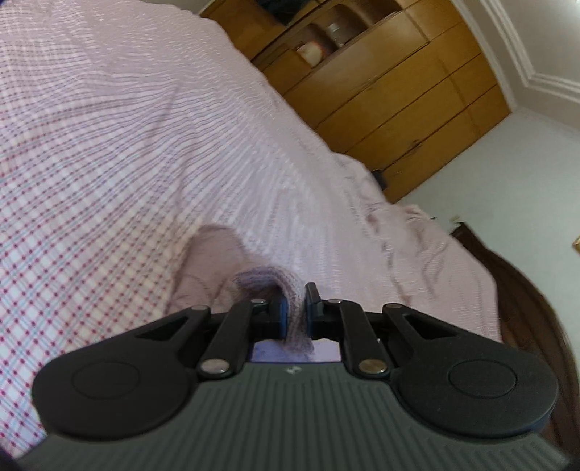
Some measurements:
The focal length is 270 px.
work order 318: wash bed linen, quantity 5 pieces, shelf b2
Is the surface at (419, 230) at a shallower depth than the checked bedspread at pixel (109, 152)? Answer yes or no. No.
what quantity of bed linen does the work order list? 5 pieces
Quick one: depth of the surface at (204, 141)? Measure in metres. 0.31
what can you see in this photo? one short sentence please a black gripper over a bed with a patterned bedspread and some bunched-up cloth, with wooden cabinets and a pale wall behind.
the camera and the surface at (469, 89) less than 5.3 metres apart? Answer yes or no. Yes.
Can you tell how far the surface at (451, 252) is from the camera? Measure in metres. 1.22
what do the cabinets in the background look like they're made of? wood, or a wood-look finish
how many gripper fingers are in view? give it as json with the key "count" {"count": 2}
